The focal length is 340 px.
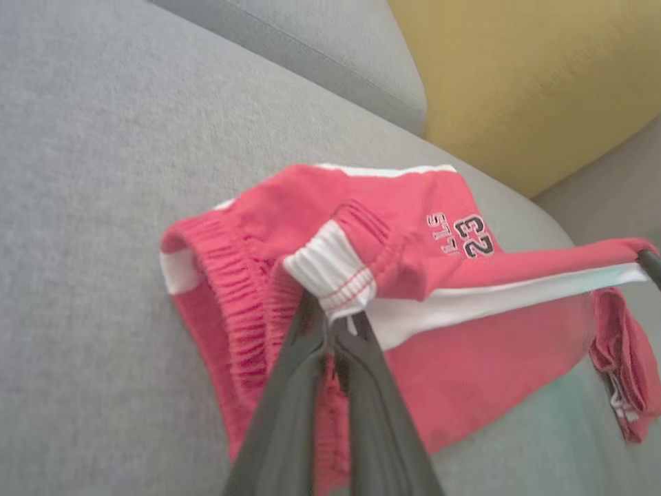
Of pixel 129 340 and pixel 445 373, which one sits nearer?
pixel 129 340

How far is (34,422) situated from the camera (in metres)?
0.10

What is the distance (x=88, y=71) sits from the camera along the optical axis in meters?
0.17

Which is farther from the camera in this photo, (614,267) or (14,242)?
(614,267)

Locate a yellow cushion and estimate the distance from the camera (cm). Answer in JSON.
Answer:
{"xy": [536, 76], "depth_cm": 52.1}

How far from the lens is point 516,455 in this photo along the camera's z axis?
215mm

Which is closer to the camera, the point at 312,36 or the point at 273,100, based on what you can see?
the point at 273,100

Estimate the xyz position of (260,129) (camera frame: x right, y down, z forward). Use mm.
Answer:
(-46, -78, 226)

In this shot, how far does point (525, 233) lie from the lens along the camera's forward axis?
429 millimetres

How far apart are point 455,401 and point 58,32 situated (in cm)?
30.1

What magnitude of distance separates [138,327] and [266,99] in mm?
193

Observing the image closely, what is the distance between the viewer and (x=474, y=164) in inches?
24.74

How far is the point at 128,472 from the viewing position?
104mm

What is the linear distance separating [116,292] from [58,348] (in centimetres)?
2.7

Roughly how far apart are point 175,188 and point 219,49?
0.542 feet

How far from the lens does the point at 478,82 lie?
591 millimetres

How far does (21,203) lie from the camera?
123 mm

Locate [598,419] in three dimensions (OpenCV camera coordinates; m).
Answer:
(0.262, 0.167, 0.311)
